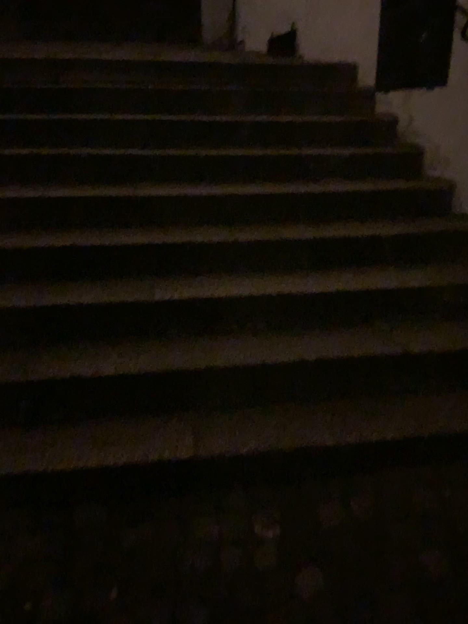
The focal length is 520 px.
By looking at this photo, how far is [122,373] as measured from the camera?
1.88 metres

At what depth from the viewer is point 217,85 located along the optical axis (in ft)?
10.9

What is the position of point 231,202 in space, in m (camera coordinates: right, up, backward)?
(-0.01, 0.51, -2.59)

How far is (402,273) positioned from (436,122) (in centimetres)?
102

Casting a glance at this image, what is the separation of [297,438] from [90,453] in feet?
2.29

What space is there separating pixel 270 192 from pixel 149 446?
149cm

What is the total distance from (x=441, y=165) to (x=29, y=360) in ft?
7.58

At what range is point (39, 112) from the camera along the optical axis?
311 cm

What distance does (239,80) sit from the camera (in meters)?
3.36

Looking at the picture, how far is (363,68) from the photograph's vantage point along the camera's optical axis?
142 inches

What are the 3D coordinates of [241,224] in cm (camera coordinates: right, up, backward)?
(4, 38, -246)

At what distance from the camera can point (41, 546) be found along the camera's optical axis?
1.48 meters

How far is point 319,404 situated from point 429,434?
397 millimetres

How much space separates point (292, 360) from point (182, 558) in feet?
2.63

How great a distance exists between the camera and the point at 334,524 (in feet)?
5.16

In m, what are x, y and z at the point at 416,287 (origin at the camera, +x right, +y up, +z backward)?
(0.83, 0.08, -2.35)

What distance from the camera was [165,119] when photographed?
320cm

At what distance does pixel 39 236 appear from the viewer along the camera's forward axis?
245 centimetres
